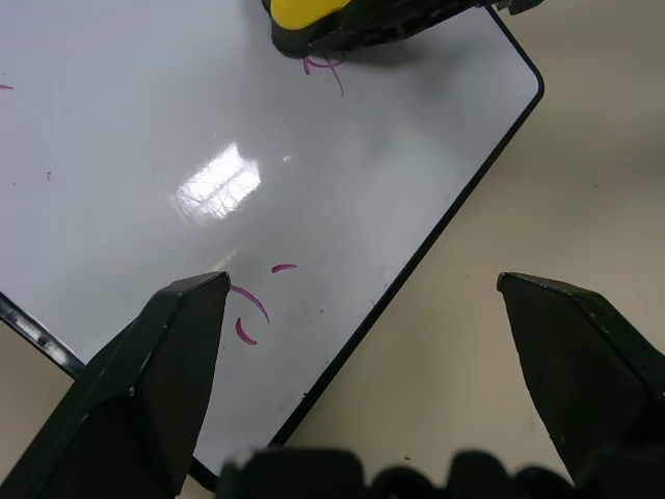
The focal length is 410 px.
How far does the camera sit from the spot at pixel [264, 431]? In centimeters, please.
roughly 12.4 centimeters
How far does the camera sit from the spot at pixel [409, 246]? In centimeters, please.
roughly 16.6 centimeters
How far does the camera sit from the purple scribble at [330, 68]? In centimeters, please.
roughly 17.3 centimeters
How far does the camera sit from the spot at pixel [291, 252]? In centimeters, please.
roughly 14.6 centimeters
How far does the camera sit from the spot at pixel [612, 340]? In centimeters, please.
roughly 6.7 centimeters
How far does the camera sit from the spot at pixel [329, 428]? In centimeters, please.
roughly 13.0 centimeters
